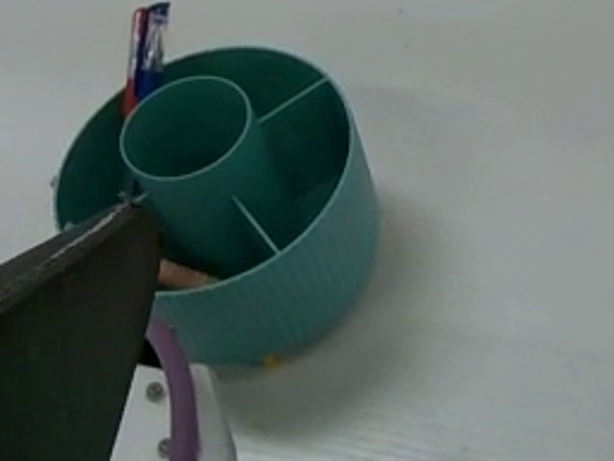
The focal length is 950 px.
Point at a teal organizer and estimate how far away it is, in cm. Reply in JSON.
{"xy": [242, 154], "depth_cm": 42.4}
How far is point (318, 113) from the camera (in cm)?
48.1
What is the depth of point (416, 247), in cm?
51.2
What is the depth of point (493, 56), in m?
0.60
